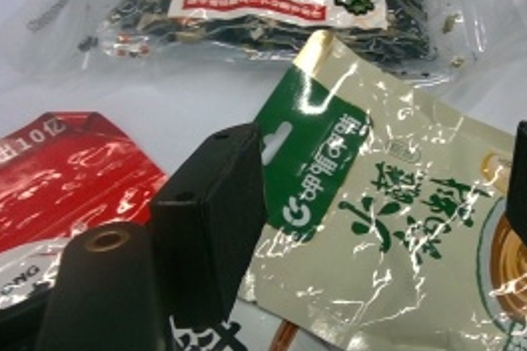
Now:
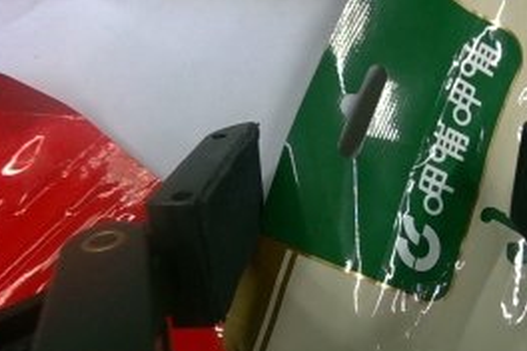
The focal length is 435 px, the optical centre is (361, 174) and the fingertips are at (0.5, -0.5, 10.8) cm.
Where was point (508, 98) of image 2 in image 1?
[362, 147]
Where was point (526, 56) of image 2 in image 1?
[375, 126]
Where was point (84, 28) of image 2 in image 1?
[141, 101]
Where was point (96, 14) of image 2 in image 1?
[149, 95]
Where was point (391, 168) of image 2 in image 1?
[288, 173]
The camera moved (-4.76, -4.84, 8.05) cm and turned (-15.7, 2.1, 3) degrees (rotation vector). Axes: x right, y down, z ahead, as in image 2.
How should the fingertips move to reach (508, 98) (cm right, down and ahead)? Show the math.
Match in image 1: (362, 147)
Lens distortion: small
Corrected for the turn = (362, 147) rotated by (15.7, -2.1, -3) degrees = (341, 22)
Shift in x = 341 − 508 = -167 px
Pixels from centre = 341 − 361 = -20 px
Depth = (focal length × move right − pixels from centre × move ahead) / shift = (435 × (-4.76) − (-20) × 8.05) / (-167) = (-2070.6 − (-161)) / (-167) = -1909.6 / (-167) = 11.4 cm
Right of the camera = (x − centre x) × depth / focal length = (508 − 361) × 11.4 / 435 = 3.9 cm
Down from the camera = (y − centre y) × depth / focal length = (98 − 174) × 11.4 / 435 = -2.0 cm
Offset = (right, down, depth) − fingertips = (3.9, -2.0, 11.4) − (0.5, -0.5, 10.8) = (3.4, -1.5, 0.6) cm
Would closing now pinch that exact spot? maybe
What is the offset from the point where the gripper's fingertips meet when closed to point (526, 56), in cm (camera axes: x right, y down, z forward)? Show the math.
Match in image 1: (375, 126)
Lens distortion: small
Corrected for the turn = (375, 126) rotated by (15.7, -2.1, -3) degrees = (353, -2)
Shift in x = 353 − 526 = -173 px
Pixels from centre = 353 − 361 = -8 px
Depth = (focal length × move right − pixels from centre × move ahead) / shift = (435 × (-4.76) − (-8) × 8.05) / (-173) = (-2070.6 − (-64.4)) / (-173) = -2006.2 / (-173) = 11.6 cm
Right of the camera = (x − centre x) × depth / focal length = (526 − 361) × 11.6 / 435 = 4.4 cm
Down from the camera = (y − centre y) × depth / focal length = (56 − 174) × 11.6 / 435 = -3.1 cm
Offset = (right, down, depth) − fingertips = (4.4, -3.1, 11.6) − (0.5, -0.5, 10.8) = (3.9, -2.6, 0.8) cm
Would closing now pinch that exact spot? no
